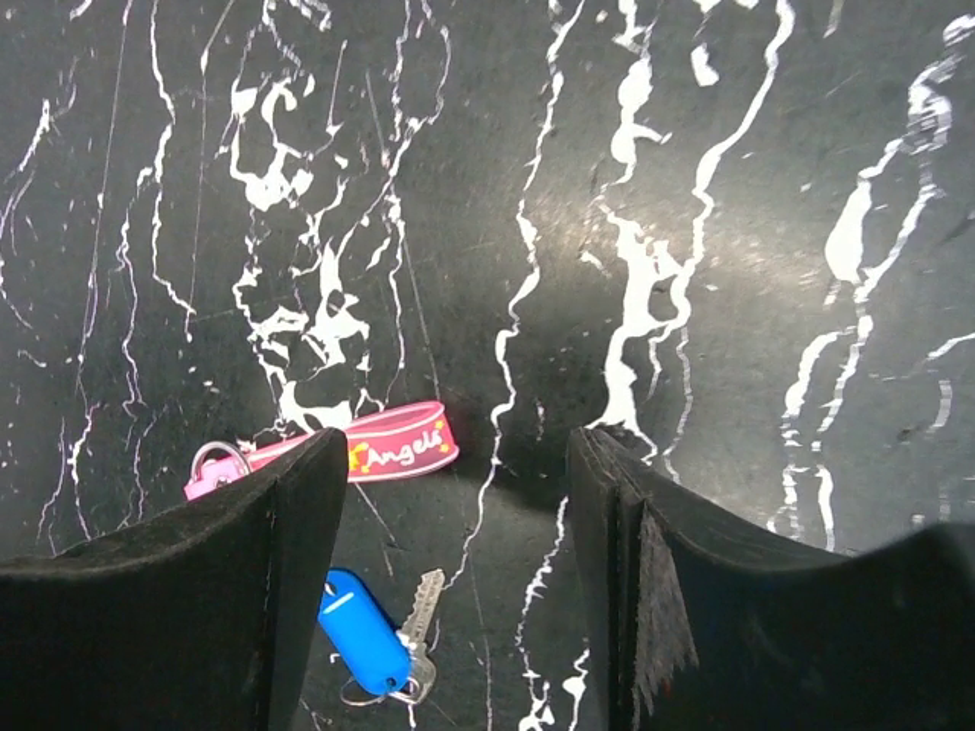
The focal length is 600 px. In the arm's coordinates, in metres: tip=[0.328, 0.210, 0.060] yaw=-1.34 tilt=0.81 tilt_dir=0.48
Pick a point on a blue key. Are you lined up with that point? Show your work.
Blue key: at (360, 632)
Going straight down, the gripper lands at: (495, 408)
Gap right in the image ≈ -0.047 m
Gap up in the image ≈ -0.081 m
Image right, in the arm's axes = (cos(yaw), sin(yaw)) = (cos(-1.34), sin(-1.34)) = (0.229, -0.973)
Image up, in the arm's axes = (-sin(yaw), cos(yaw)) = (0.973, 0.229)
Move = gap right × image right + gap up × image up = -0.047 × (0.229, -0.973) + (-0.081) × (0.973, 0.229) = (-0.090, 0.027) m
New position = tip + move = (0.328, 0.210) + (-0.090, 0.027) = (0.238, 0.237) m
Distance to move = √((-0.090)² + 0.027²) = 0.094 m
Lined up (within 0.02 m)? 0.094 ≥ 0.02, so no
